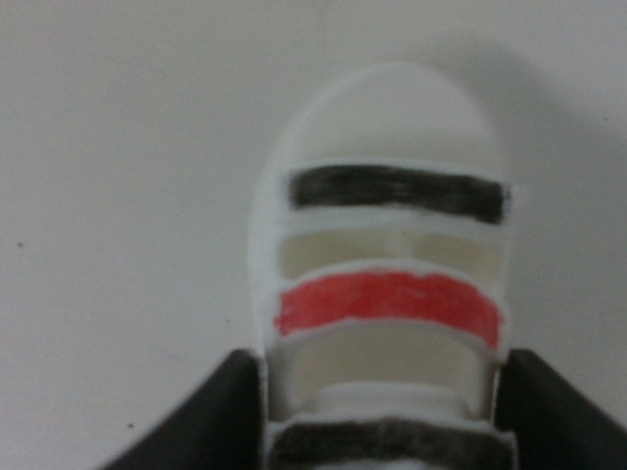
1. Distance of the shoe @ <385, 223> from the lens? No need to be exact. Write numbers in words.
one hundred one millimetres
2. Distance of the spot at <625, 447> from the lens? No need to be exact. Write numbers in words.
seventy-nine millimetres
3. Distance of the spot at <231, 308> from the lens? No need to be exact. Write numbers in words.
one hundred fifty-three millimetres
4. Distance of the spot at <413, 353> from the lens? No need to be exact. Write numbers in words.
ninety-five millimetres
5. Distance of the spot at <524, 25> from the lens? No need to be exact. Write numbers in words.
one hundred fifty millimetres
